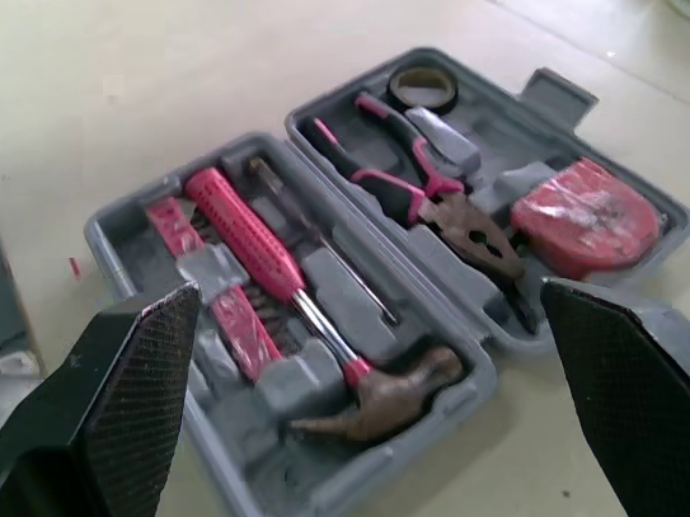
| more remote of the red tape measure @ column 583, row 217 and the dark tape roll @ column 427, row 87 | The dark tape roll |
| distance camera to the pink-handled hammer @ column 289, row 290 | 237 mm |
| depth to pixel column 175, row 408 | 87 mm |
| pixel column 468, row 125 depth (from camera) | 304 mm |
